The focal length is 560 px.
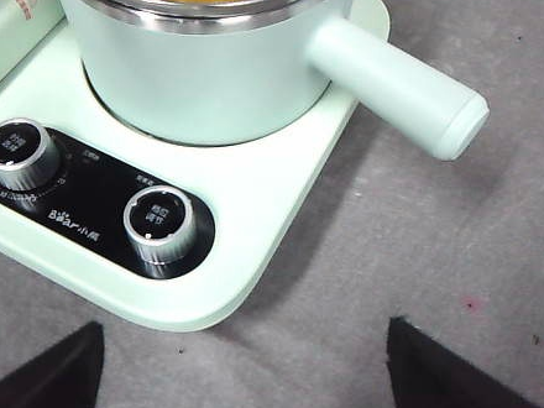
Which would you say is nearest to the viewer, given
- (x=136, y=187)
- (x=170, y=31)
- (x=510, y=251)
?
(x=170, y=31)

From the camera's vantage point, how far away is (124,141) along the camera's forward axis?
0.303 meters

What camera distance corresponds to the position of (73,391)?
0.334 feet

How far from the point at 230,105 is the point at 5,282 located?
0.170m

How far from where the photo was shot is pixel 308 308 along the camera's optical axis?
1.038 ft

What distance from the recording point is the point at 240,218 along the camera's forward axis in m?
0.282

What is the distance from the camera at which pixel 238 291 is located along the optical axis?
0.262 m

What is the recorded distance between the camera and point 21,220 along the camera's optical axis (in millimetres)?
276

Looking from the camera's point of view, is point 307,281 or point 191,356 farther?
point 307,281

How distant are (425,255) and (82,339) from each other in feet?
0.856

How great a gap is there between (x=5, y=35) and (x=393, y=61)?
213 millimetres

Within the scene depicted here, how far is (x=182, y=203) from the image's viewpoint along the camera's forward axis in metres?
0.262

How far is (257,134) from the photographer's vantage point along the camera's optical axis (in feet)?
0.991

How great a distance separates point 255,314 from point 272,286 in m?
0.020

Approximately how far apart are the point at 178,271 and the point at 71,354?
0.533 ft

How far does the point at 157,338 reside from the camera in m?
0.305

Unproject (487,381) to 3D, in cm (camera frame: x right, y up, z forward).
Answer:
(3.5, -2.9, 9.4)

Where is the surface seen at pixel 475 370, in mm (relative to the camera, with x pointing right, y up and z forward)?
(35, -29, 98)

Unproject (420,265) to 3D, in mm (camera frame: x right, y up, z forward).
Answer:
(87, -36, 332)

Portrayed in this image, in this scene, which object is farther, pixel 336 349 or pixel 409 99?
pixel 336 349

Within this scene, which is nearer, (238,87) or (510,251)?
(238,87)

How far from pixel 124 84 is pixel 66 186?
0.203 feet

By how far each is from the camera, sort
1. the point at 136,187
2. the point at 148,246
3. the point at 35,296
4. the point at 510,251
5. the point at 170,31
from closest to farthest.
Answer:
the point at 170,31 → the point at 148,246 → the point at 136,187 → the point at 35,296 → the point at 510,251
